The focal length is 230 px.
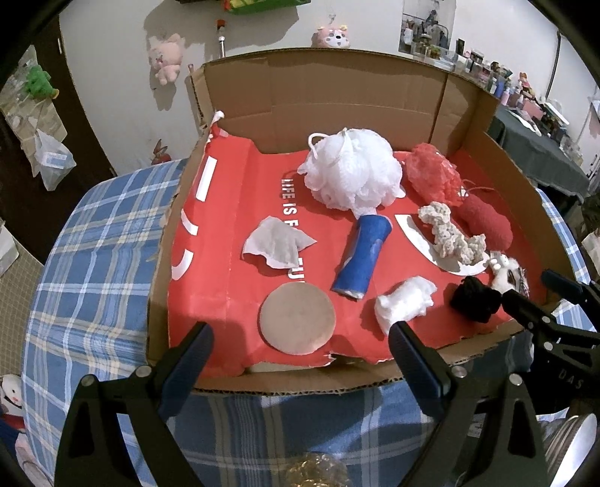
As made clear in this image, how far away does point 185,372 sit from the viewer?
0.075 meters

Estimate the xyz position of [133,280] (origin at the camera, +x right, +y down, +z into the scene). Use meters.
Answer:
(-0.166, 0.021, 0.185)

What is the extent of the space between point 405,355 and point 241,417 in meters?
0.114

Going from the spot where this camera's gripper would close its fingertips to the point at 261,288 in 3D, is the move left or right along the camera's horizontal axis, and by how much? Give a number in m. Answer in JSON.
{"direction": "left", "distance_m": 0.030}

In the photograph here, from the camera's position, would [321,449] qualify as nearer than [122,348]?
Yes

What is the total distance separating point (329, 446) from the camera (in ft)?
0.387

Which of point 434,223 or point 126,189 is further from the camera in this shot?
point 126,189

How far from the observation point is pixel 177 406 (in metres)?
0.063

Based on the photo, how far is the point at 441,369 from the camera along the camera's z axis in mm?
65

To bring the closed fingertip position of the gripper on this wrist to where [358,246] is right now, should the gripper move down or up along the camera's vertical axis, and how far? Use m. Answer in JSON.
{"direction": "up", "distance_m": 0.046}

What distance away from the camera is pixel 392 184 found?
0.185m

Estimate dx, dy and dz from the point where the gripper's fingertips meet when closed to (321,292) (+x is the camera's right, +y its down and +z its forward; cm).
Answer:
(1.6, -1.1, 3.8)

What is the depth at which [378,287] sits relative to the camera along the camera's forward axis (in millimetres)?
176

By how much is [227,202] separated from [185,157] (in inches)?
50.51

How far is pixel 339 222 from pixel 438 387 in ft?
0.560

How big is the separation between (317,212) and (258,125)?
0.131 metres

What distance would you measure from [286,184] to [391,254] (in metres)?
0.133

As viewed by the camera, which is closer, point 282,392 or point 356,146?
point 282,392

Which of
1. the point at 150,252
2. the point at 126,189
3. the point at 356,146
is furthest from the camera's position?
the point at 126,189

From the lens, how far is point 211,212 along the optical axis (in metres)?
0.185

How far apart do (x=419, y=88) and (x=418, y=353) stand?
28.5 cm

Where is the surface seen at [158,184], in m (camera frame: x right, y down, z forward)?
(-0.195, -0.104, 0.260)

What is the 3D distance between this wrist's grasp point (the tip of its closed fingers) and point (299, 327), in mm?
25

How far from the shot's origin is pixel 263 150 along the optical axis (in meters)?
0.267

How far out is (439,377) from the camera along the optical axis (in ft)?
0.201

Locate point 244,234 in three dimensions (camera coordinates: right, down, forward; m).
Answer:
(-0.048, -0.022, 0.193)

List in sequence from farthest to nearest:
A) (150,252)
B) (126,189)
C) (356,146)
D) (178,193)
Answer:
(126,189) → (150,252) → (356,146) → (178,193)
